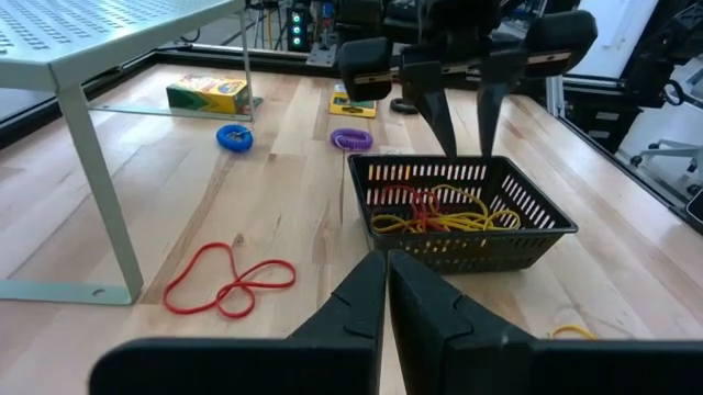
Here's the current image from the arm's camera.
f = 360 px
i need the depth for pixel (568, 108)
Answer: roughly 729 mm
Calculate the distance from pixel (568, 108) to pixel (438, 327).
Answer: roughly 820 mm
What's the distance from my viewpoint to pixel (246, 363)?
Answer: roughly 35 mm
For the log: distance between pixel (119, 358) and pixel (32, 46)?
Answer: roughly 202 mm
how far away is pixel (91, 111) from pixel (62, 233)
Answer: roughly 274 mm
